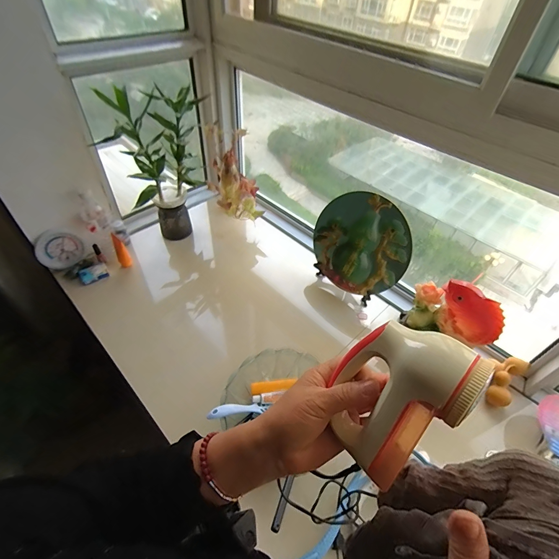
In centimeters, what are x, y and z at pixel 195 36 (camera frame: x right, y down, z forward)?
(-25.2, -72.9, 96.4)

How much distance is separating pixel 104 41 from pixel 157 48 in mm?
167

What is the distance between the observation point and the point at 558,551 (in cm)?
19.1

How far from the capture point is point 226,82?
1035 millimetres

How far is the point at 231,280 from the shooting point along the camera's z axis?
147.7 cm

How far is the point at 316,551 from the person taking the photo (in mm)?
546

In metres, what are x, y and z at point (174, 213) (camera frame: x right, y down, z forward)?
(-0.345, -0.217, 1.052)

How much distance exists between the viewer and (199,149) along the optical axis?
1.147m

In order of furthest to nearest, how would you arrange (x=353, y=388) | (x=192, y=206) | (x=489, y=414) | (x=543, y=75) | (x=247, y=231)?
(x=247, y=231) → (x=192, y=206) → (x=489, y=414) → (x=543, y=75) → (x=353, y=388)

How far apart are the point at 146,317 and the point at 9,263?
0.524 m

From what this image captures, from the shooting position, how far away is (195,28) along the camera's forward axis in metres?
0.948

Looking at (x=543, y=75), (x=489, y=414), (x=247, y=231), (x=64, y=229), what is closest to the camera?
(x=543, y=75)

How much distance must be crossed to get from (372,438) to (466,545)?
82 mm

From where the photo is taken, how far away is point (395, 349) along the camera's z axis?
0.253 metres

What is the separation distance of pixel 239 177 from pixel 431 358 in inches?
38.51

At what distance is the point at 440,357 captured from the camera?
9.14 inches

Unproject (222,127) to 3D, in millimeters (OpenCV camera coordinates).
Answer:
(-196, -527, 1112)

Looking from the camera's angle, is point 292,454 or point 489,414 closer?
point 292,454

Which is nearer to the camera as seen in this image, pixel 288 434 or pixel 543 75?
pixel 288 434

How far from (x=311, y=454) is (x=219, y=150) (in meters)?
1.094

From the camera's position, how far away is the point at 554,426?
0.673 meters

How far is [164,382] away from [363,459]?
918 millimetres
